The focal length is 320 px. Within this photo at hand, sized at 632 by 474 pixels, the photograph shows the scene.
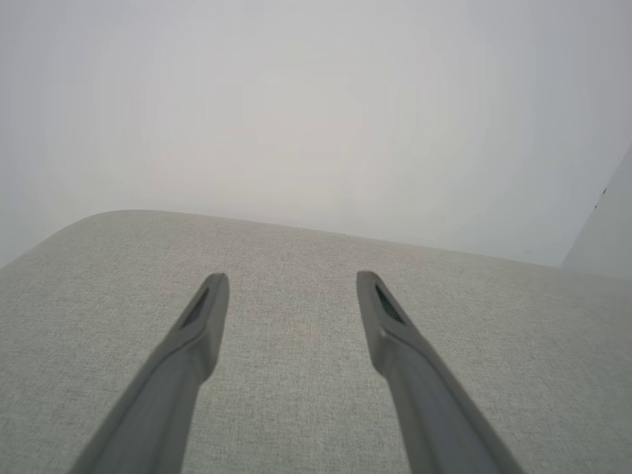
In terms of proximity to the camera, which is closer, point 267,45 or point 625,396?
point 625,396

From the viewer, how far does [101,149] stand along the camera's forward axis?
24.76 inches

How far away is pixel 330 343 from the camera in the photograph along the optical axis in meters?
0.30

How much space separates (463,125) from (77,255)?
68.9cm

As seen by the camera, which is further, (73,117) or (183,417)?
(73,117)

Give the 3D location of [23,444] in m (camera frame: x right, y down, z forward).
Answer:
(-0.181, 0.129, 0.185)

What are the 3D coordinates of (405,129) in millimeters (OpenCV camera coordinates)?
(179, -214, 649)

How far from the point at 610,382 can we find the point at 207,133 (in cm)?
68.1

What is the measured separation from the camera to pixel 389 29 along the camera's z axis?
0.56m

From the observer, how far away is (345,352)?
0.29 m

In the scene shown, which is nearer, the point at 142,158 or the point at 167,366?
the point at 167,366

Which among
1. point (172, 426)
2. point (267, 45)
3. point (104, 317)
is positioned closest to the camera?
point (172, 426)

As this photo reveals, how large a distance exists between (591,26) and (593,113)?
6.60 inches

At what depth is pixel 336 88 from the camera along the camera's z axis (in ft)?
1.98

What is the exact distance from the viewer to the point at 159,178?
0.66m

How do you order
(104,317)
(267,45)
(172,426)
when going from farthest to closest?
(267,45), (104,317), (172,426)

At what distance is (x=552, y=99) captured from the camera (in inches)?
24.98

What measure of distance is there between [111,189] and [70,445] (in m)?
0.60

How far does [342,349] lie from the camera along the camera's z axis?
29.1cm

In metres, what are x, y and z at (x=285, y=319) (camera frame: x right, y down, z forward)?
(-0.030, 0.080, 0.314)

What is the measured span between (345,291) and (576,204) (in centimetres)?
68.5

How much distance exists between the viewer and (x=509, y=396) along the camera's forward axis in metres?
0.28

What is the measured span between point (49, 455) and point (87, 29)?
2.162 feet
